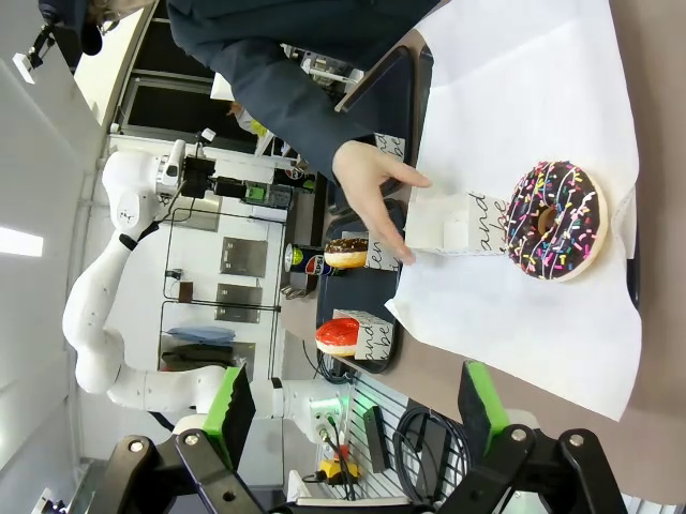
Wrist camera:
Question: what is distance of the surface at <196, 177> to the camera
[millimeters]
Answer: 743 mm

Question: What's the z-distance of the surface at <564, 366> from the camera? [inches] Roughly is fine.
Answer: 11 in

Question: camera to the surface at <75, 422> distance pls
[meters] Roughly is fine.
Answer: 2.78 m

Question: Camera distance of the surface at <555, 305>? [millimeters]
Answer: 286 mm

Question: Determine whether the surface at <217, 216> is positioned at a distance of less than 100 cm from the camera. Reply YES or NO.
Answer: NO

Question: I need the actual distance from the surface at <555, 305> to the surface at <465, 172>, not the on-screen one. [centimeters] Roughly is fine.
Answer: 19 cm

